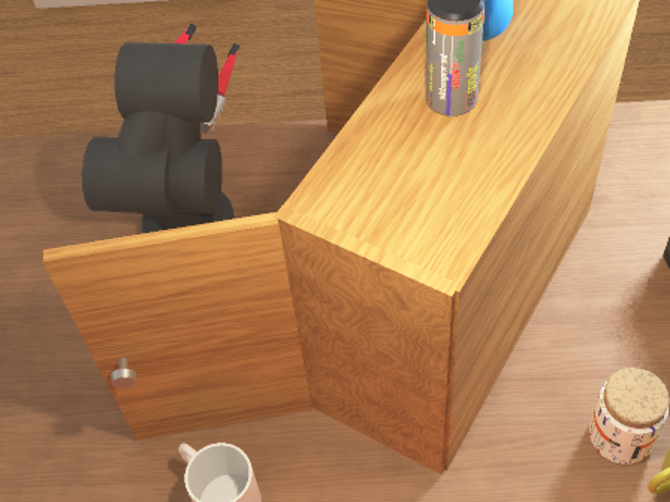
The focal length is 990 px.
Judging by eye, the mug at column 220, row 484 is 1195 mm from the camera.
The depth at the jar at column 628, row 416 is 1099 mm.
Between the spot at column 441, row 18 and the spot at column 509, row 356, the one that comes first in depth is the spot at column 441, row 18.
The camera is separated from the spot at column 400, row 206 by 928 mm.
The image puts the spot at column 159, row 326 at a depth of 1037 mm.
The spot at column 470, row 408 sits 1165 mm from the camera.
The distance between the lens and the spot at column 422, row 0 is 1245 mm.
